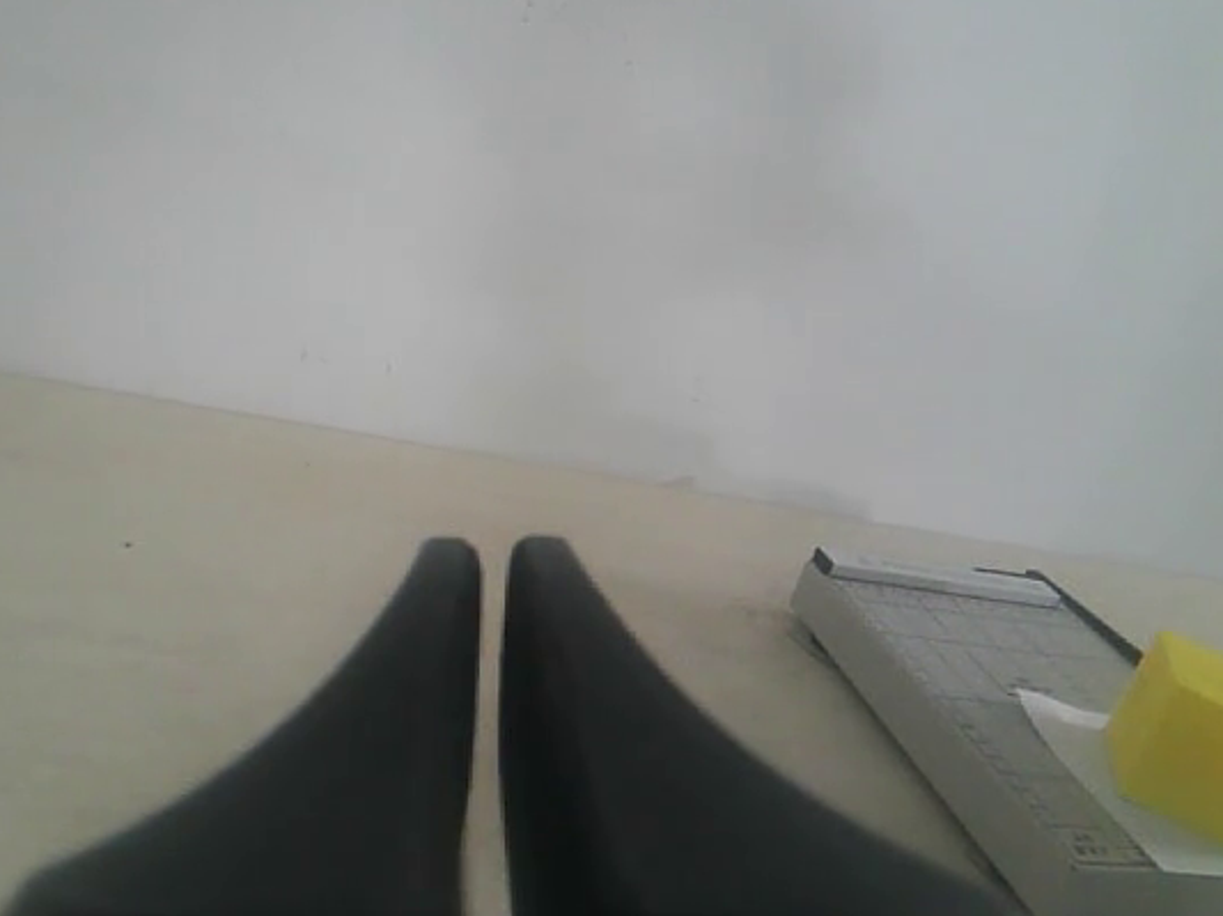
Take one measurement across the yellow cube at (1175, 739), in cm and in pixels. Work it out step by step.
Actual size ≈ 8.3 cm
Edge pixels: (1175, 634), (1175, 820)
Apparent size = 820 − 634 = 186 px
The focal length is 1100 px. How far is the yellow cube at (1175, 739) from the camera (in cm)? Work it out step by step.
Distance = focal length × actual size / apparent size = 1100 × 8.3 / 186 = 49.1 cm
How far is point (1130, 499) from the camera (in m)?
0.865
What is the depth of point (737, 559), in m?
0.697
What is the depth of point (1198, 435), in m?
0.851
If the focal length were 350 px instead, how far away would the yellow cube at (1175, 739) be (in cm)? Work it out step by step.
Distance = focal length × actual size / apparent size = 350 × 8.3 / 186 = 15.6 cm
